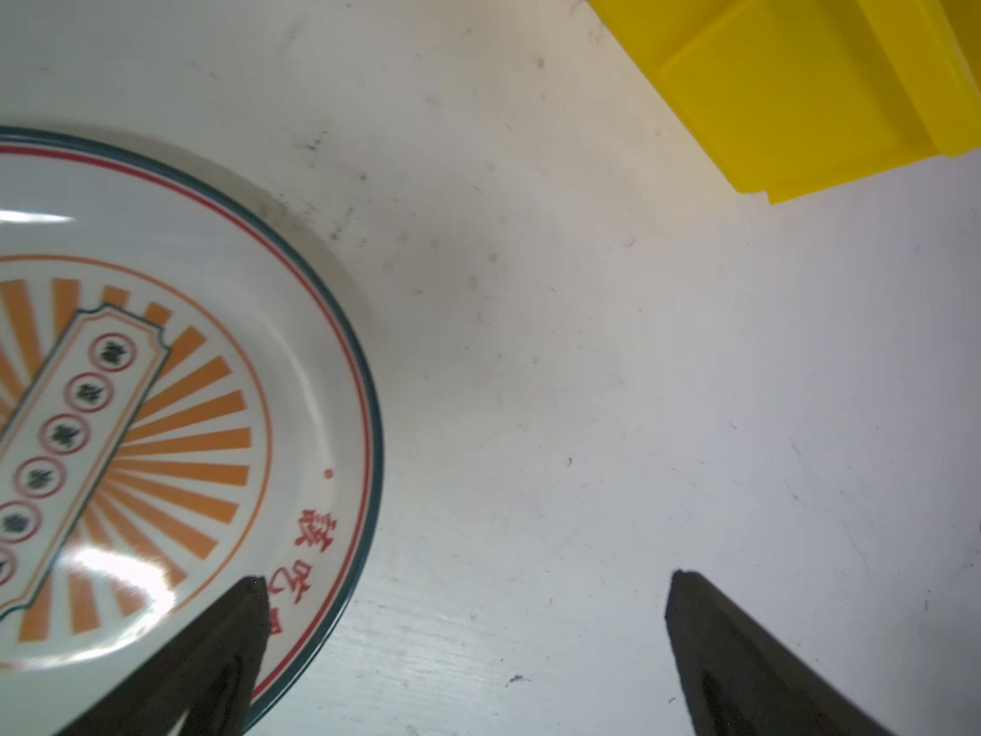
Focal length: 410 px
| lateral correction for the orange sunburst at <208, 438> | left |
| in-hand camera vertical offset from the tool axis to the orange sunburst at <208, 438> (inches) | 0.2 up |
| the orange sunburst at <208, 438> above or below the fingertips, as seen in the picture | above |
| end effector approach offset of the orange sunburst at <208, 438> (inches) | 2.0 |
